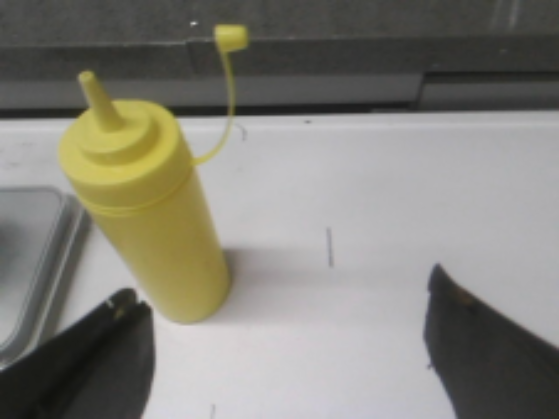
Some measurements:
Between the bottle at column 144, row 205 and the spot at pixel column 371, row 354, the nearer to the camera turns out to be the bottle at column 144, row 205.
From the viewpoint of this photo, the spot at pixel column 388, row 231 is 14.5 in away.
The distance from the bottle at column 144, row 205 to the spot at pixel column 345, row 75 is 11.0 in.
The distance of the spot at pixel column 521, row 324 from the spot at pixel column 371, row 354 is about 4.4 in.
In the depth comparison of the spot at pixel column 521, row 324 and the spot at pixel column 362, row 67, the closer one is the spot at pixel column 521, row 324.
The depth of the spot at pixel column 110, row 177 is 7.8 in.
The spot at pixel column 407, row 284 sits 13.2 in from the camera.
